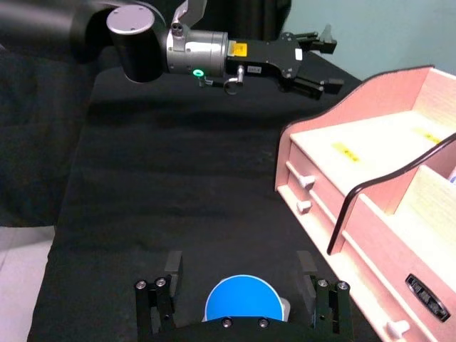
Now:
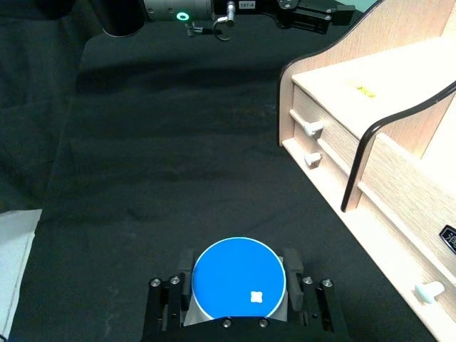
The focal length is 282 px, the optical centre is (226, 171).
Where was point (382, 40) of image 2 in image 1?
[364, 110]
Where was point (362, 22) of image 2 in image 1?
[349, 96]
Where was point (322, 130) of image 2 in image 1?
[313, 183]
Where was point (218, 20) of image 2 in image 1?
[229, 80]
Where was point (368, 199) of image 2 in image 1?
[350, 246]
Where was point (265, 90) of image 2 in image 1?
[262, 137]
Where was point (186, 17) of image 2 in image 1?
[201, 73]
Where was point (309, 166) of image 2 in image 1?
[301, 212]
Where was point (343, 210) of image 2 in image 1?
[329, 253]
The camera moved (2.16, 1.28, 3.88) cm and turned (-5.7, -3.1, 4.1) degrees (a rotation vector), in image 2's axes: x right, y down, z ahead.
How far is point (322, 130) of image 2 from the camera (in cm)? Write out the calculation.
In image 1: (313, 183)
Lens distortion: small
Without the rotation = (313, 183) rotated by (5.7, 3.1, -4.1) degrees = (330, 148)
Disparity in y = 148 - 130 = 18 px
Pixels from centre = 148 - 171 = -23 px
Depth = (focal length * move down - pixels from centre * move ahead) / disparity = (282 * 1.28 - (-23) * 3.88) / 18 = (360.96 - (-89.24)) / 18 = 450.2 / 18 = 25.0 cm
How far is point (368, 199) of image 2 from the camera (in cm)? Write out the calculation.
In image 1: (350, 246)
Lens distortion: small
Without the rotation = (350, 246) rotated by (5.7, 3.1, -4.1) degrees = (370, 209)
Disparity in y = 209 - 199 = 10 px
Pixels from centre = 209 - 171 = 38 px
Depth = (focal length * move down - pixels from centre * move ahead) / disparity = (282 * 1.28 - 38 * 3.88) / 10 = (360.96 - 147.44) / 10 = 213.52 / 10 = 21.4 cm
